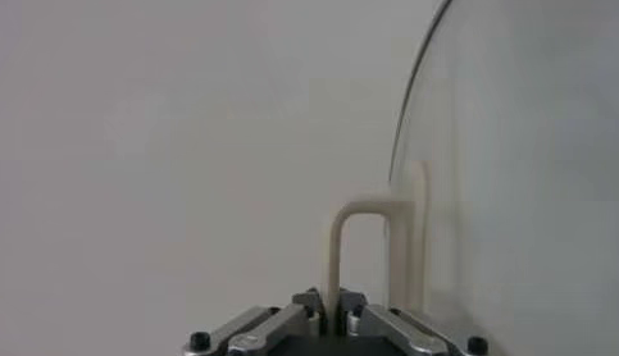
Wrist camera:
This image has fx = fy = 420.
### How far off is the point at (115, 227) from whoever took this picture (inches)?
23 in.

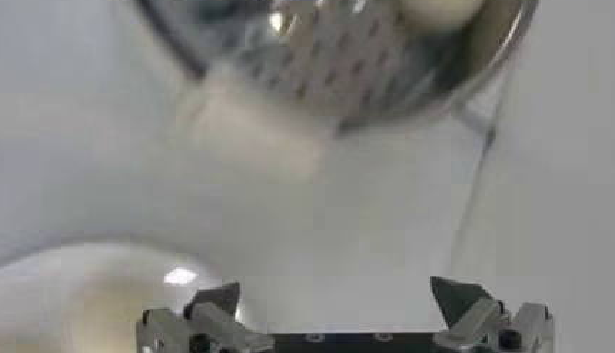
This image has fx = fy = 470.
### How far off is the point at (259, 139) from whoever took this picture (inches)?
11 in.

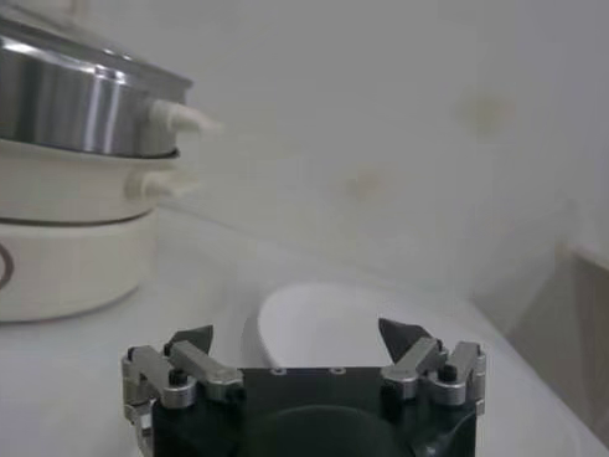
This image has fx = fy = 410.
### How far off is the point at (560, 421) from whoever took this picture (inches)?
15 in.

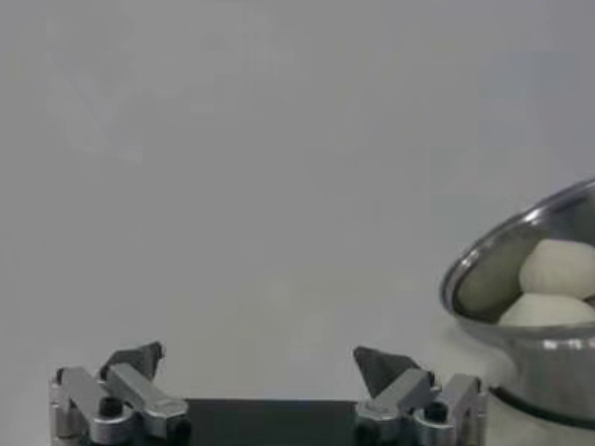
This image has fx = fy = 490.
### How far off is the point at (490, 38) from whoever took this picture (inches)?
27 in.

